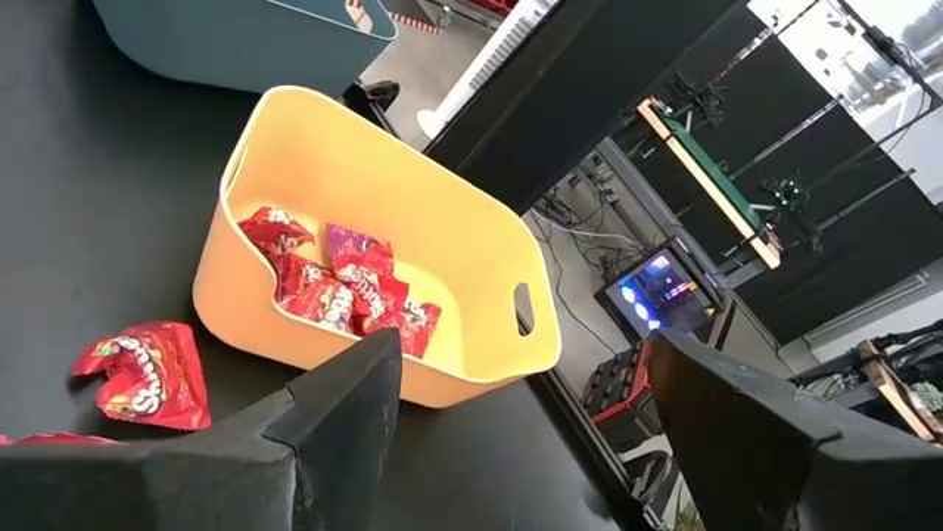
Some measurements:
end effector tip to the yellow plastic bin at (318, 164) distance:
35.9 cm
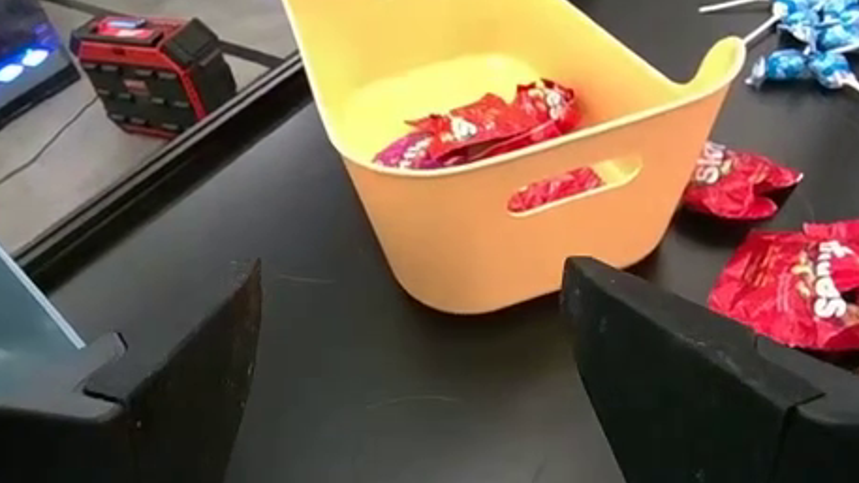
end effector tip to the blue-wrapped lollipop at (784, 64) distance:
42.1 cm
